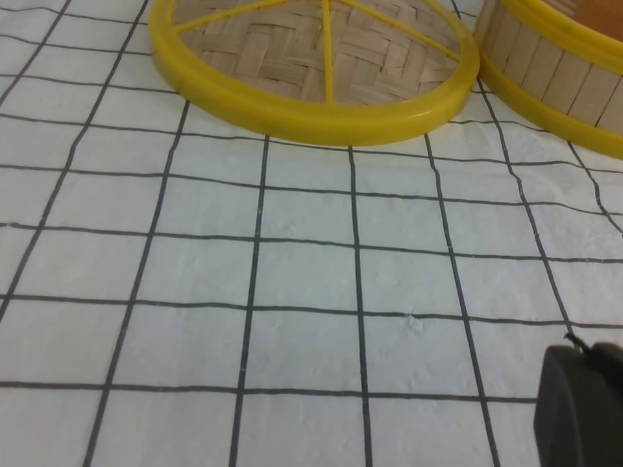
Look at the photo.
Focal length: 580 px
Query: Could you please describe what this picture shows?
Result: The picture shows a round woven lid with a yellow rim beside part of a matching round container with slatted sides, with a dark object at the lower right edge.
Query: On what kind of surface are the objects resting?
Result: They are resting on a white surface with a grid of dark lines.
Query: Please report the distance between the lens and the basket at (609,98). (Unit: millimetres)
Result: 339
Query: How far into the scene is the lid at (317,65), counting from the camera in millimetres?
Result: 347
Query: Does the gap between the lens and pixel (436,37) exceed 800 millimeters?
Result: No.
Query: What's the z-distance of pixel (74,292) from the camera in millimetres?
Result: 245
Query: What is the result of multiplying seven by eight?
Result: Seven multiplied by eight is fifty-six.
